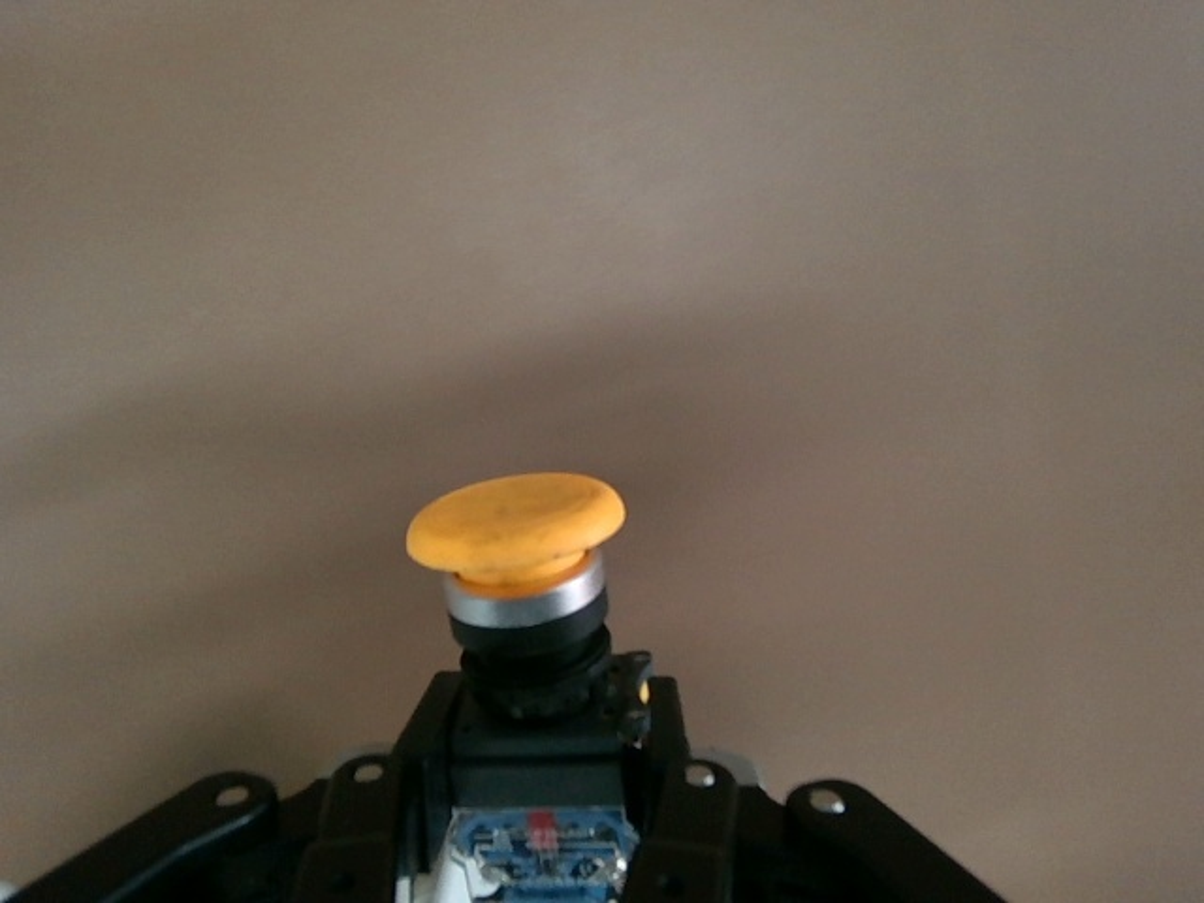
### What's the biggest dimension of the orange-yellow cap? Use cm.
~4.1 centimeters.

